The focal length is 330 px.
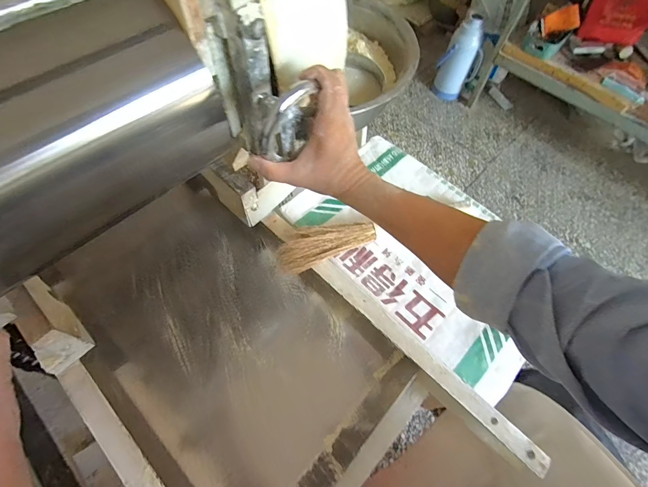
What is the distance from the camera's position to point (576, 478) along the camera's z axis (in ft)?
1.630

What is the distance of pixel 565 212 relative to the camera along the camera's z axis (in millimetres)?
1500

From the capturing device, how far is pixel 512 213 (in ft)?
4.846

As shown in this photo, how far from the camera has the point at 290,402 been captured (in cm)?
56.1

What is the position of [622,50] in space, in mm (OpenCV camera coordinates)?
(1355, -876, 1493)

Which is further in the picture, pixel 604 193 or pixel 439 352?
pixel 604 193

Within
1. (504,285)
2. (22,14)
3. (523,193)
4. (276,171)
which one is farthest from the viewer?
(523,193)

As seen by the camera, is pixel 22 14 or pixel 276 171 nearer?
pixel 22 14

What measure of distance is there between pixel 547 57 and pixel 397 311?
4.966 ft

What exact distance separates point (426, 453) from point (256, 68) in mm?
782

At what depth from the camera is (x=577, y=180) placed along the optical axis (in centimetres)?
161.3

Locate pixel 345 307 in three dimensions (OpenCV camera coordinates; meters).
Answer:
(0.042, 0.124, 0.639)

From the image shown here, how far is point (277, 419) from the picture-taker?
0.550 metres

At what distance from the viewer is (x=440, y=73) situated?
1.802 m

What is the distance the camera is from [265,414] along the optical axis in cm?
55.1

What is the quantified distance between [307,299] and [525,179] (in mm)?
1420

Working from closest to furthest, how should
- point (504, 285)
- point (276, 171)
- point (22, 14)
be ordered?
point (22, 14) < point (504, 285) < point (276, 171)

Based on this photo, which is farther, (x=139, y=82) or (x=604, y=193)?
(x=604, y=193)

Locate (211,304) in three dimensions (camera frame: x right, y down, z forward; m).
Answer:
(-0.217, 0.118, 0.634)

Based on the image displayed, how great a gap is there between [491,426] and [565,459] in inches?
5.35

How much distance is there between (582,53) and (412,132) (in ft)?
2.589

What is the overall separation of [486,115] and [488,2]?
0.522 m

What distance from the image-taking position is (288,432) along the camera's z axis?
0.543 metres
